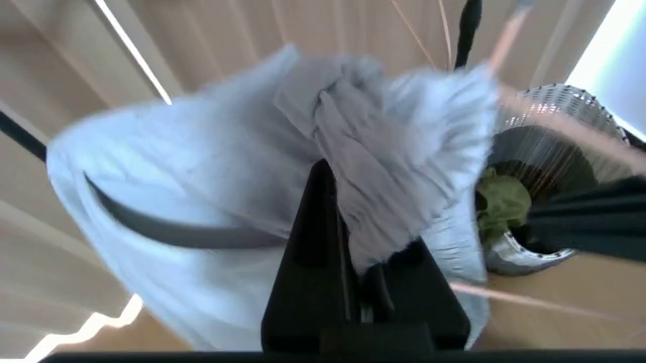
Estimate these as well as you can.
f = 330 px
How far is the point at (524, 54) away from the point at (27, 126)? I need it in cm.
Best guess: 134.9 centimeters.
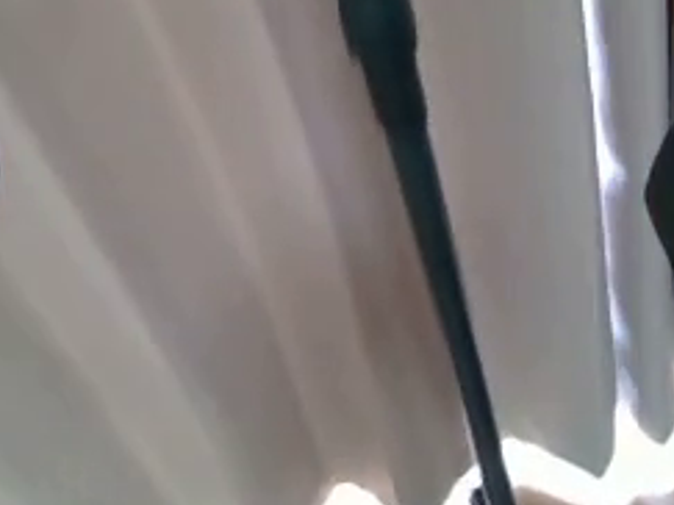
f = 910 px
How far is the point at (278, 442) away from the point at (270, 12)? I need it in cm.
Best guess: 55.7 centimeters.
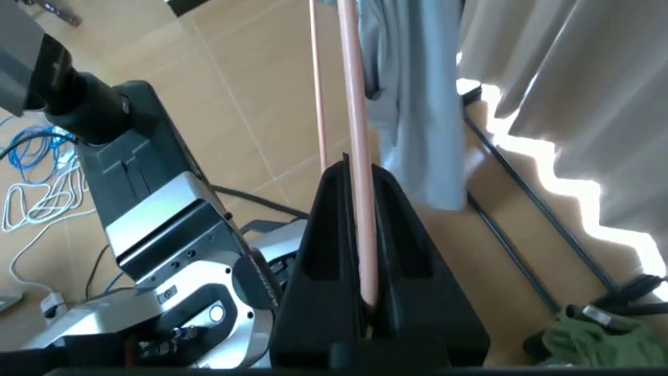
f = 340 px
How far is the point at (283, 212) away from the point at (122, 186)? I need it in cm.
Best guess: 71.4 centimeters.
